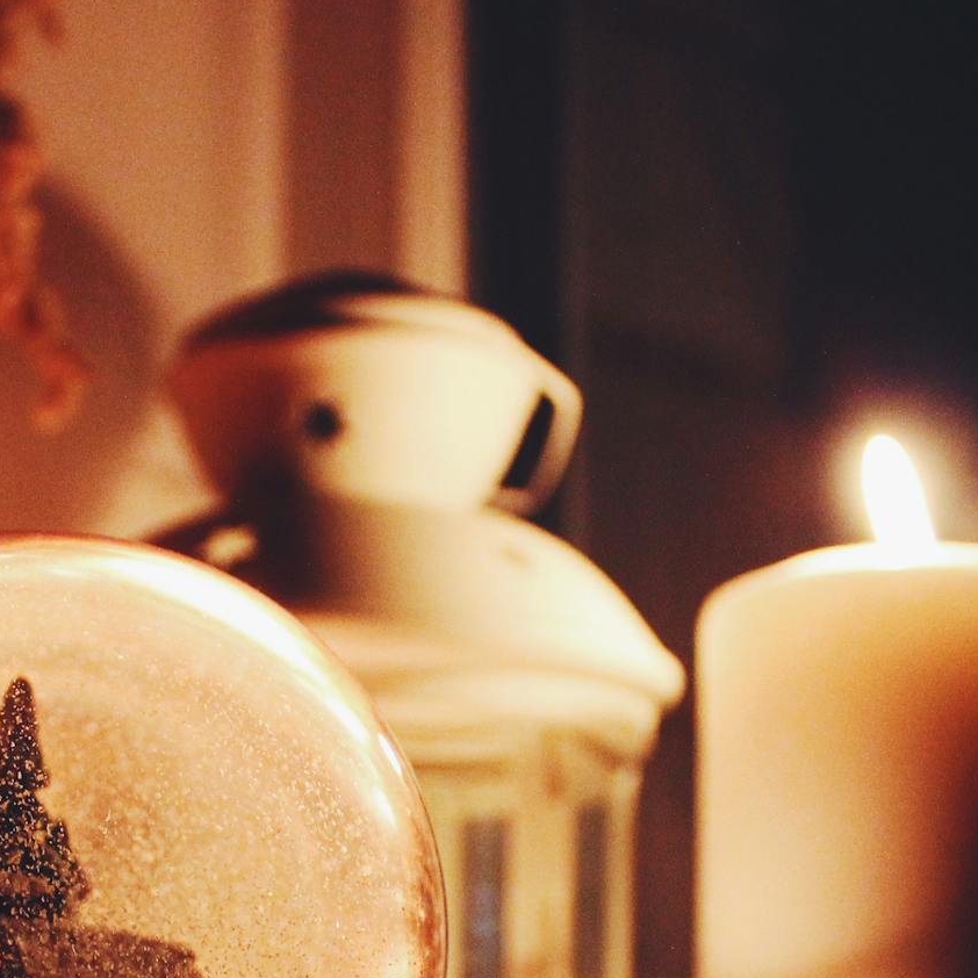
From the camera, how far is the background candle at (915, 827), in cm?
45.3
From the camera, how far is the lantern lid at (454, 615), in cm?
46.2
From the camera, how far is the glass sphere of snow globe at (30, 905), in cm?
33.6
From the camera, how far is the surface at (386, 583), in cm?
46.2
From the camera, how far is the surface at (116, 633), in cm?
35.2
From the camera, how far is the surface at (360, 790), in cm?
35.5
